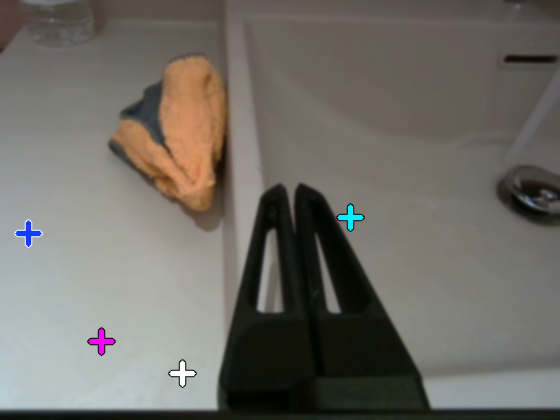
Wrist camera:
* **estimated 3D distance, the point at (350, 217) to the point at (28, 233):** 23 cm
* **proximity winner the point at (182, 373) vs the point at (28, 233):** The point at (182, 373)
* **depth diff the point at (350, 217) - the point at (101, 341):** 13 cm
